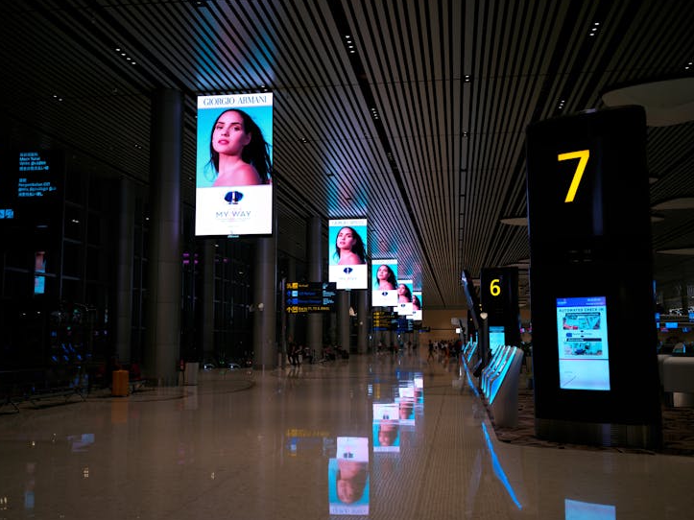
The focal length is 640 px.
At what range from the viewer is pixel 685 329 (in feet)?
183

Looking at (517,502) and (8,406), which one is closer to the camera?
(517,502)

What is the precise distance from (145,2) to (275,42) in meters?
2.83

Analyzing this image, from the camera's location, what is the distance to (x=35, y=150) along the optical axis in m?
12.5

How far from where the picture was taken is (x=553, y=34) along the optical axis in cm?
1347

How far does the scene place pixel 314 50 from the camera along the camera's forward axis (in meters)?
14.5

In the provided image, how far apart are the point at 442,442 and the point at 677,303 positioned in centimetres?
6663

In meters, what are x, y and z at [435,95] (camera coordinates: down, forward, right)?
(-4.30, 16.83, 2.31)

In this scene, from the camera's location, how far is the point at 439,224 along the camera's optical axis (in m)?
35.3

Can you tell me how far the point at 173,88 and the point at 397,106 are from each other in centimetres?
613

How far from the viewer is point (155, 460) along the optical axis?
23.0 ft

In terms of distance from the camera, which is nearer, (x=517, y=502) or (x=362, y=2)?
(x=517, y=502)

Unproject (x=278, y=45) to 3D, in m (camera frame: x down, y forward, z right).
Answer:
(-4.74, 14.23, -1.51)

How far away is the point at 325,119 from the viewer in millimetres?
19211

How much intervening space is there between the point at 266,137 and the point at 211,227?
228 cm

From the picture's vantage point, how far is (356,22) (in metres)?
13.1

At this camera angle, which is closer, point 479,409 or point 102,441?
point 102,441

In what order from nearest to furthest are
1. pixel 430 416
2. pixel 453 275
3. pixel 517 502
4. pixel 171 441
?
pixel 517 502
pixel 171 441
pixel 430 416
pixel 453 275

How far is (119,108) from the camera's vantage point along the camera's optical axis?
1841 centimetres

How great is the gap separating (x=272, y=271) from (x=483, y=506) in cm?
2501

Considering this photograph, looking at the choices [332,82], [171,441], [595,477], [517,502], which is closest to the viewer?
[517,502]

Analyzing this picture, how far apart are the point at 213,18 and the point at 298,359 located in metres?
22.3

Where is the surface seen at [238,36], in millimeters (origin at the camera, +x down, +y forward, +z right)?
(-4803, 13862, -2334)
